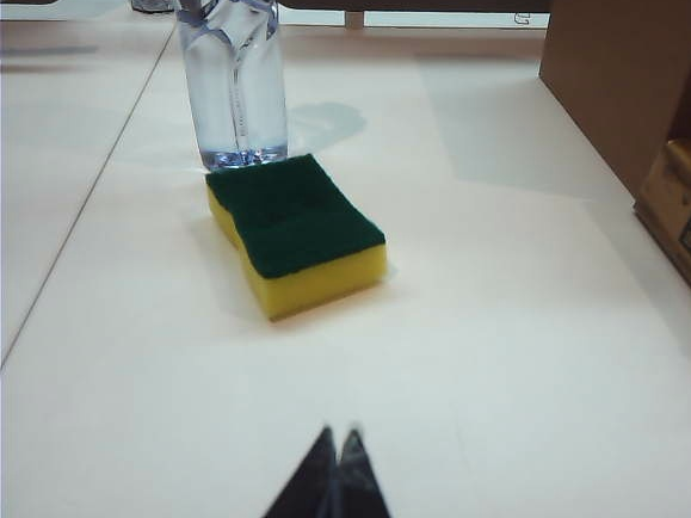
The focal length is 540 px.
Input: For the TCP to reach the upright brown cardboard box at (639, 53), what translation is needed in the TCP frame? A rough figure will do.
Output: About 17cm right, 1cm up and 32cm forward.
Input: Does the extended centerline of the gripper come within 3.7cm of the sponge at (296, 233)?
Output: No
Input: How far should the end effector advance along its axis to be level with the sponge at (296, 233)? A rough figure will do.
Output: Estimated 19cm.
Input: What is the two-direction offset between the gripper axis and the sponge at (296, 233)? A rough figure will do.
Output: Move 4cm left and 6cm down.
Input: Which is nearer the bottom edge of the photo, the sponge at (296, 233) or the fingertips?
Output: The fingertips are closer to the bottom edge than the sponge at (296, 233).
